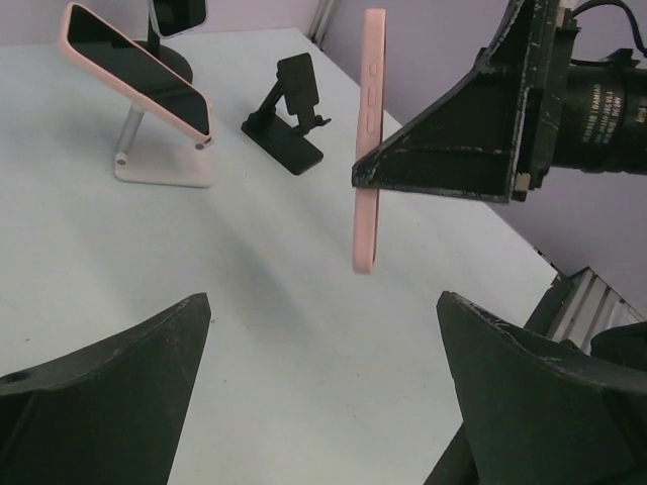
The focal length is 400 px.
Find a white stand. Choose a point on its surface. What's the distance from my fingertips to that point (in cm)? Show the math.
Where the fingertips would meet: pixel (322, 292), depth ≈ 14.9 cm
White stand: pixel (158, 162), depth ≈ 47.0 cm
Ahead = object depth - fingertip depth = 47.0 - 14.9 = 32.1 cm
Right of the fingertips ≈ -20.0 cm
Down from the fingertips ≈ -11.8 cm
Total distance = sqrt(ahead^2 + right^2 + down^2) = sqrt(32.1^2 + (-20.0)^2 + (-11.8)^2) = 39.6 cm
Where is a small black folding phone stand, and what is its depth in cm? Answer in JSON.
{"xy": [281, 140], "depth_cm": 57.9}
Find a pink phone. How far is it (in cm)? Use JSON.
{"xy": [371, 86], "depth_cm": 21.2}
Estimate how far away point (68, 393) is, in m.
0.069
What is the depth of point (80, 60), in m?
0.320
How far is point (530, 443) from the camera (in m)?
0.081
